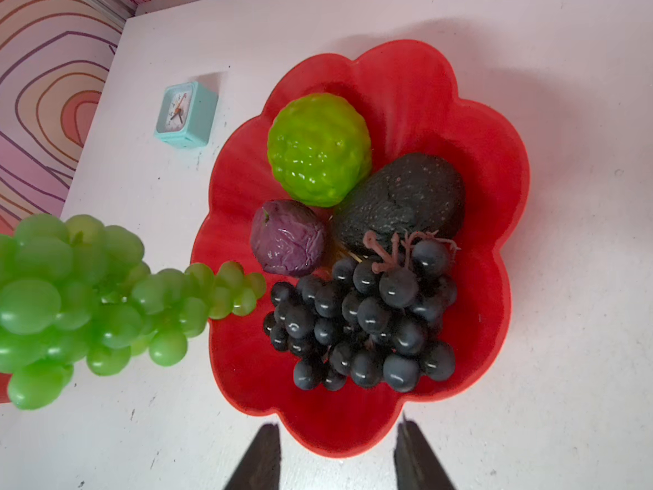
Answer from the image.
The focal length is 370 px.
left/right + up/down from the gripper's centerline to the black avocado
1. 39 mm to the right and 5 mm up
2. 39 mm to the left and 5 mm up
1
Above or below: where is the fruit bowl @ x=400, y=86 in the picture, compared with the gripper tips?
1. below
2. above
2
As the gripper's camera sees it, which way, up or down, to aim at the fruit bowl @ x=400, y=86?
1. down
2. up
2
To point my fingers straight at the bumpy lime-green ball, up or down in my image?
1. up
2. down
1
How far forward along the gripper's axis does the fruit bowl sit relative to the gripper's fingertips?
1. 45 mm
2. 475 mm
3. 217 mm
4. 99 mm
3
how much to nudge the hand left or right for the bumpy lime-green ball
18 mm to the left.
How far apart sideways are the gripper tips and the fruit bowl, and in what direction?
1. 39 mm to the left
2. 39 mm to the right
2
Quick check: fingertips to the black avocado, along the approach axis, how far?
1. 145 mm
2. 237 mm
1
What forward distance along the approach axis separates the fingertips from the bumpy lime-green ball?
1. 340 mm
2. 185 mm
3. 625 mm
2
